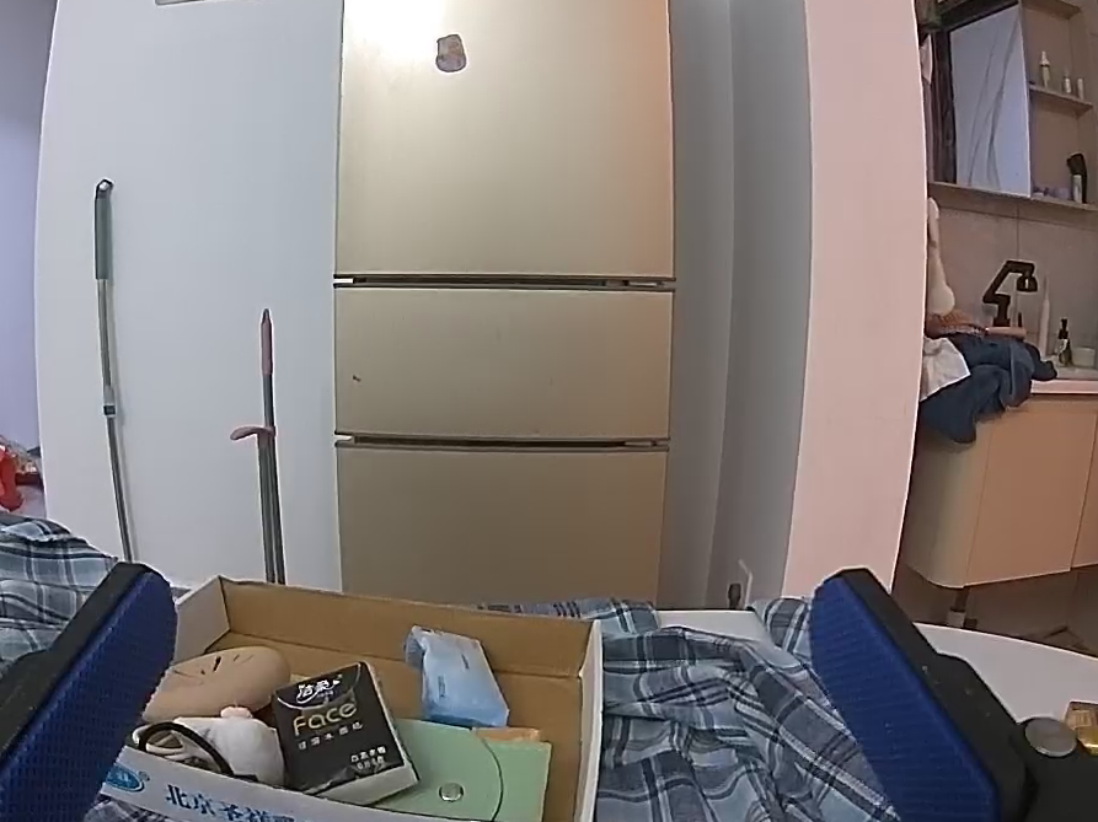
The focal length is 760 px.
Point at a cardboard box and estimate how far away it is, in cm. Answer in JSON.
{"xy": [547, 666], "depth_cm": 41.2}
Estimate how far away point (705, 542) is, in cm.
169.5
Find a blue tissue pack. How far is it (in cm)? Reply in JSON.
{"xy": [459, 688], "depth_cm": 34.7}
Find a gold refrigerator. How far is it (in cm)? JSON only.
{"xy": [505, 78], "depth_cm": 110.3}
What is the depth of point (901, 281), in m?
1.183
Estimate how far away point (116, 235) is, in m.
1.659
